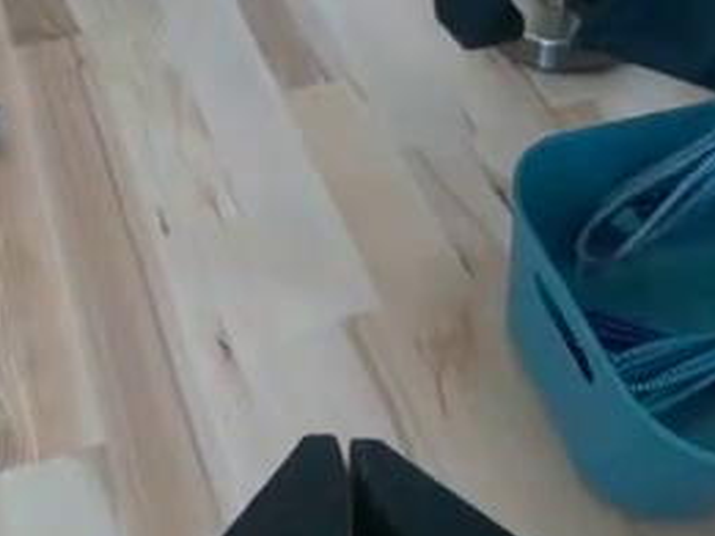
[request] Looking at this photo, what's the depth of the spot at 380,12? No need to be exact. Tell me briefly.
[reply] Close to 523 mm.
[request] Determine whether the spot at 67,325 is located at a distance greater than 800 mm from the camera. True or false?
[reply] False
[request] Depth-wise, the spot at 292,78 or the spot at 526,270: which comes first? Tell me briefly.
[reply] Pretty sure it's the spot at 526,270.
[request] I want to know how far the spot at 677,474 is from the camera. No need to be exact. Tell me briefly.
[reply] Its depth is about 292 mm.
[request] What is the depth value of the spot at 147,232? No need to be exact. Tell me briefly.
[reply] Roughly 410 mm from the viewpoint.
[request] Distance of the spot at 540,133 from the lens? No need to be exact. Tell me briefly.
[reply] It's roughly 469 mm from the lens.
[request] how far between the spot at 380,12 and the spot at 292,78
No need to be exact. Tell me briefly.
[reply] I get 76 mm.
